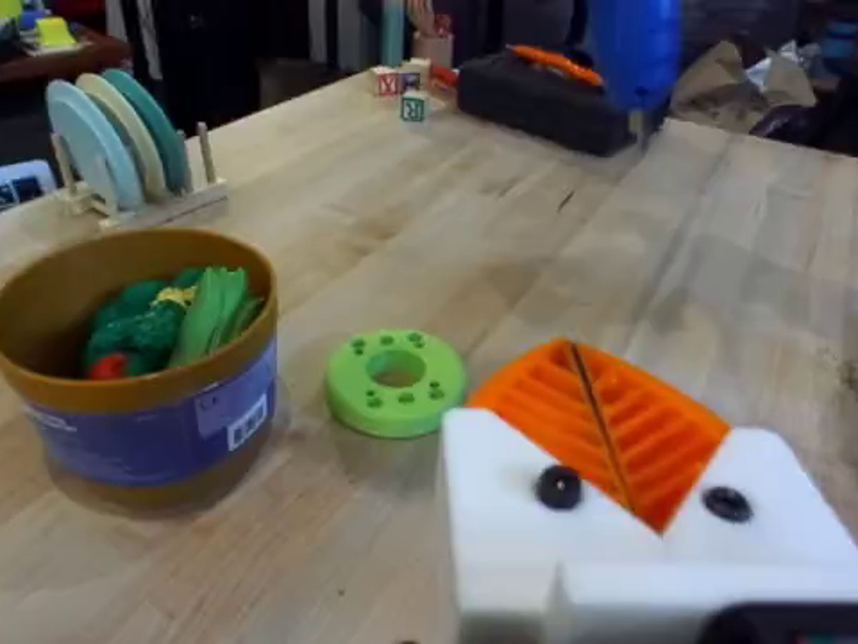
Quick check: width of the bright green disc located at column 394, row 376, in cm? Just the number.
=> 8.7
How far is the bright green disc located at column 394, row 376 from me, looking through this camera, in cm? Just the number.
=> 42.7
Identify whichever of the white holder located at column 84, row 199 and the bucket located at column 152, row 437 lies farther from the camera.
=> white holder
